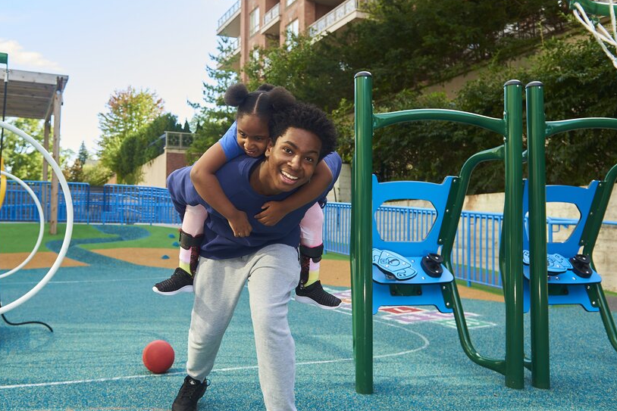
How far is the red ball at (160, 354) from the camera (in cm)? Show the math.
Edges: (158, 339), (158, 374)
Real size ≈ 22.8 cm
Size in pixels = 374 - 339 = 35 px
Focal length ≈ 530 px
Depth = focal length * real size / size in pixels = 530 * 22.8 / 35 = 345.3 cm
